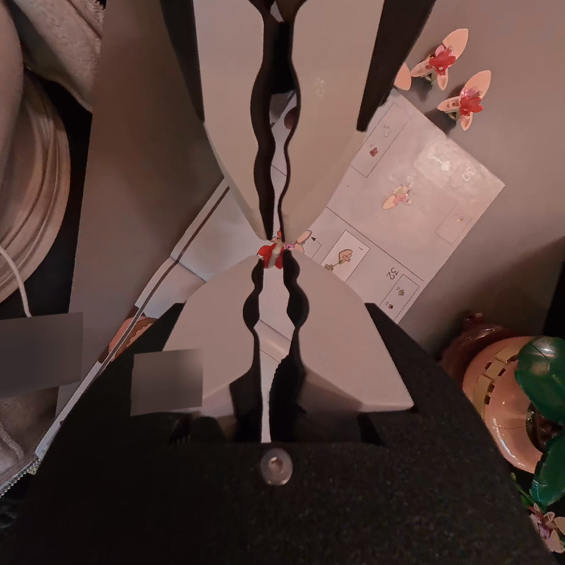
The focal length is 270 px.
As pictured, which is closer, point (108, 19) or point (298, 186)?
point (298, 186)

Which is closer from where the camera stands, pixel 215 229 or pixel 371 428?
pixel 371 428

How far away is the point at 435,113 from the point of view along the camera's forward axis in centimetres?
20.6

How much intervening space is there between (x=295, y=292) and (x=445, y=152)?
0.632 ft

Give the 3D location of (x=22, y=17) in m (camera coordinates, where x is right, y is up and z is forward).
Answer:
(-0.157, 0.159, 0.158)

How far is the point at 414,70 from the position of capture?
0.19 m

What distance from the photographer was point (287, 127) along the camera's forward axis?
7.64 inches

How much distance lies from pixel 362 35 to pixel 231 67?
1.79 inches

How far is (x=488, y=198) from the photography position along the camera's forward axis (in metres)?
0.22

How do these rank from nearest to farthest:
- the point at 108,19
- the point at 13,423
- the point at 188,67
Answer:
the point at 188,67, the point at 108,19, the point at 13,423

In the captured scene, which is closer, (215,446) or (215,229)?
(215,446)

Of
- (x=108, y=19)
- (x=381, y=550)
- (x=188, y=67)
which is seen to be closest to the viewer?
(x=381, y=550)

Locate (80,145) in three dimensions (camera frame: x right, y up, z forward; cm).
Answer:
(-18.7, 12.6, 24.5)

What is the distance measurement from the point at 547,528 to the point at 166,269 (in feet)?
1.10

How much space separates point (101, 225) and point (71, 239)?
67mm

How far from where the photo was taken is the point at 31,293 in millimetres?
238

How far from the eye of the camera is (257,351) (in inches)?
3.06

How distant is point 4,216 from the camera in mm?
191

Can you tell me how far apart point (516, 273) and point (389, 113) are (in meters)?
0.16

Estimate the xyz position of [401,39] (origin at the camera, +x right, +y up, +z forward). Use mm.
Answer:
(35, 72, 80)

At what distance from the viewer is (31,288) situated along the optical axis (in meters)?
0.24

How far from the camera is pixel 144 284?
0.21 meters

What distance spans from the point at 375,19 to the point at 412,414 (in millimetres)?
109
